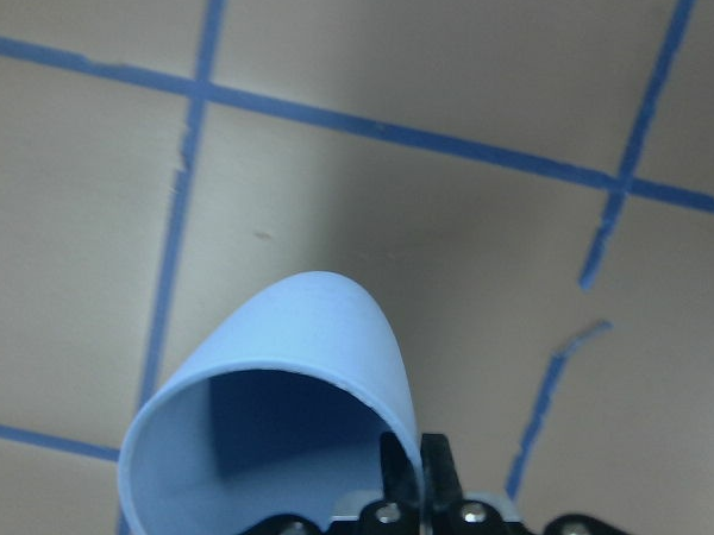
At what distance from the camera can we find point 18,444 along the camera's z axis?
341 millimetres

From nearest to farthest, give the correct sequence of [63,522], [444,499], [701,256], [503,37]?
[444,499]
[503,37]
[701,256]
[63,522]

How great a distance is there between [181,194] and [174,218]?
14 mm

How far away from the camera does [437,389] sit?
0.324 meters

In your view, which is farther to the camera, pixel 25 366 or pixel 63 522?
pixel 63 522

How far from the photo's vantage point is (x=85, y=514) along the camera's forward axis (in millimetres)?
354

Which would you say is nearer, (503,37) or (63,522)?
(503,37)

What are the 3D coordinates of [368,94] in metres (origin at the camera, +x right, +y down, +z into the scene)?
(0.006, -0.089, 0.283)

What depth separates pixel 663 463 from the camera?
0.333 meters

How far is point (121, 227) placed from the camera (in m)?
0.306

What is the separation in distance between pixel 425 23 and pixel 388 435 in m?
0.208

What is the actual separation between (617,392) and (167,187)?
28.1 centimetres

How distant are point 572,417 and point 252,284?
20.4cm

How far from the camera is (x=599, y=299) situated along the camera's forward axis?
304mm

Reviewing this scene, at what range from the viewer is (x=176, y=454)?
15.7cm

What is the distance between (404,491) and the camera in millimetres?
127

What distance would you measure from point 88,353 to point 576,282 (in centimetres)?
28.3

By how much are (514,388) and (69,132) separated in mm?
283

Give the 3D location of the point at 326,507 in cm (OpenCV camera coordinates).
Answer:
(-1.0, 8.0, 18.4)

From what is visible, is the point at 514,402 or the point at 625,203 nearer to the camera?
the point at 625,203

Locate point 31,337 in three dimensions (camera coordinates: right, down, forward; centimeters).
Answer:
(-18.9, 4.0, 32.4)

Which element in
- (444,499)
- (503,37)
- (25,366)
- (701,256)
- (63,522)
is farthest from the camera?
(63,522)

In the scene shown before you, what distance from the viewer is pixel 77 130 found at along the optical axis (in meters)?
0.293
